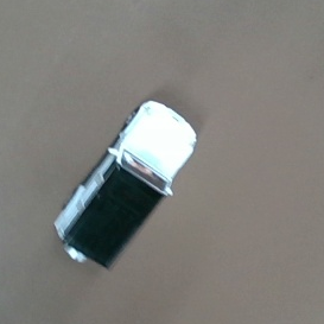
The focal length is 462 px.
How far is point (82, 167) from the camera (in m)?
0.37
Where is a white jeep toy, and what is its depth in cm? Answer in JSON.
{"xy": [127, 183], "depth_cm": 33.7}
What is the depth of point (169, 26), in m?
0.34
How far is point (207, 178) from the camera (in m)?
0.39
